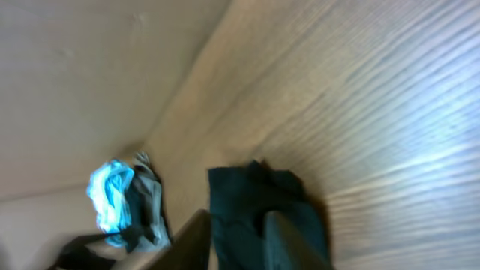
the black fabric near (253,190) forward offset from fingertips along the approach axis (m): 0.259
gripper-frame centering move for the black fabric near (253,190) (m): 0.025 right and 0.184 down
